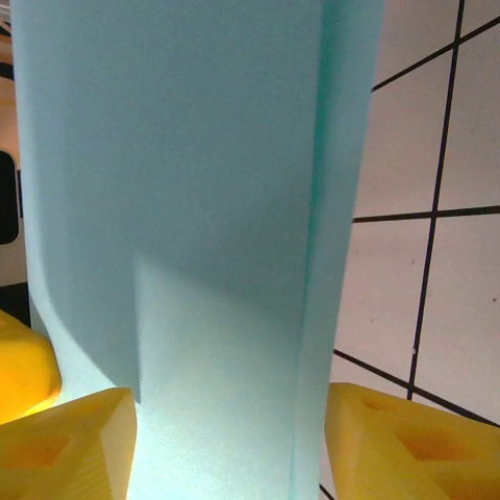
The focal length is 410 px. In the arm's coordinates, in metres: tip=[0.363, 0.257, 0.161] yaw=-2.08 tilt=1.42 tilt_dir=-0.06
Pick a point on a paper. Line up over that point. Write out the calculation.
Paper: at (188, 208)
Going straight down, the gripper lands at: (227, 406)
Gap right in the image: about 0.029 m, after correcting for the viewing angle (in raw pixels, the point is left of the landing spot)
Gap up in the image: about 0.031 m
Image right, in the arm's axes = (cos(yaw), sin(yaw)) = (cos(-2.08), sin(-2.08)) = (-0.487, -0.873)
Image up, in the arm's axes = (-sin(yaw), cos(yaw)) = (0.873, -0.487)
Move = gap right * image right + gap up * image up = 0.029 * (-0.487, -0.873) + 0.031 * (0.873, -0.487) = (0.013, -0.040) m
Goal = tip + move = (0.363, 0.257) + (0.013, -0.040) = (0.376, 0.217) m
Distance to move = sqrt(0.013^2 + (-0.040)^2) = 0.042 m
Lined up before moving (within 0.02 m)? 0.042 >= 0.02, so no
